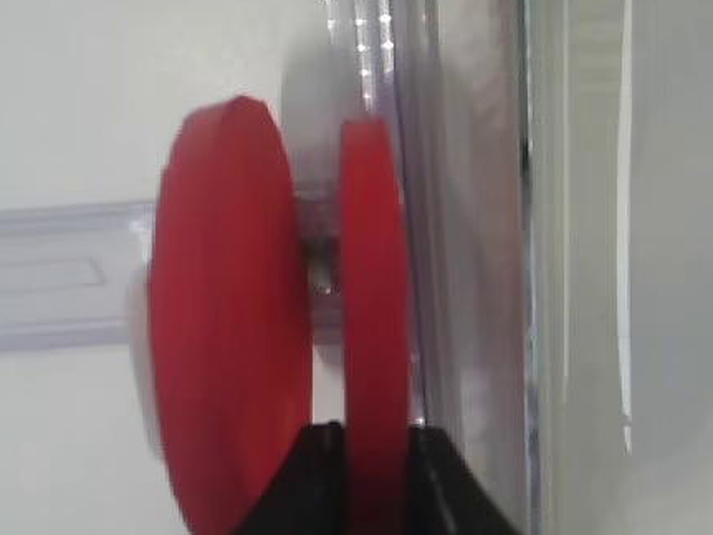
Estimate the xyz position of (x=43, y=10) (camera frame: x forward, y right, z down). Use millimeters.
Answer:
(167, -63, -52)

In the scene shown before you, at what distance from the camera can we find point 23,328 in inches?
7.63

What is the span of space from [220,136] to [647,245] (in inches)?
4.00

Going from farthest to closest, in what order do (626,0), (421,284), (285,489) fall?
(421,284), (626,0), (285,489)

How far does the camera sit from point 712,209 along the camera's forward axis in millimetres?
172

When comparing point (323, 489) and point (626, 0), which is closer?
point (323, 489)

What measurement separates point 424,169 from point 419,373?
4.9cm

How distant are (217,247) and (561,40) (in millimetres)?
88

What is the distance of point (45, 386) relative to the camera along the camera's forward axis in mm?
199

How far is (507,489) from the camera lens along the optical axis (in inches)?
7.89

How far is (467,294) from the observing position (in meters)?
0.182

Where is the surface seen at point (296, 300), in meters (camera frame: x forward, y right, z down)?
(0.168, -0.012, 0.007)

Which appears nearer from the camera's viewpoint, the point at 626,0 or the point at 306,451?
the point at 306,451

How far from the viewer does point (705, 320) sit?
181 millimetres

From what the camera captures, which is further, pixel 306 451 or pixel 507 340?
pixel 507 340

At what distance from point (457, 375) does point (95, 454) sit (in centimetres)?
9.3

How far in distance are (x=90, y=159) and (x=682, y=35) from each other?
0.411ft

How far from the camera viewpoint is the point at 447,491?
0.095 metres

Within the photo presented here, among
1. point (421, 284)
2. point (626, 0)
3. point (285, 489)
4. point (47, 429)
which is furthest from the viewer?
point (47, 429)

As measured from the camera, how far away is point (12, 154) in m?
0.178

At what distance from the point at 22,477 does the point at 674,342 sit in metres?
0.164

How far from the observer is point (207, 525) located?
0.366 ft

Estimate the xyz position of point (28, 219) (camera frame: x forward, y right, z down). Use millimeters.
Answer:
(183, -73, -11)
